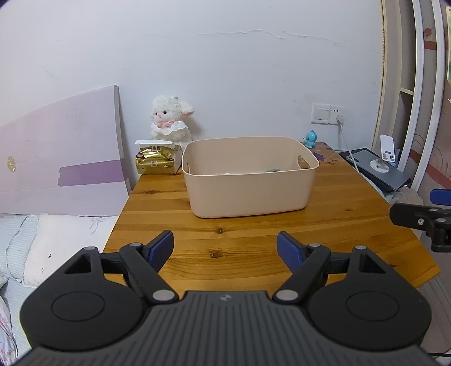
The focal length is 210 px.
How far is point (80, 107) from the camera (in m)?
0.649
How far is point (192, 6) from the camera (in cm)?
55.0
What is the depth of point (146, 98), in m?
0.722
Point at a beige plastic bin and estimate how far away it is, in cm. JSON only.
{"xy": [248, 191], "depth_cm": 40.5}
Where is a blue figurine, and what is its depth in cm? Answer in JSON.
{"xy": [310, 137], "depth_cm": 77.4}
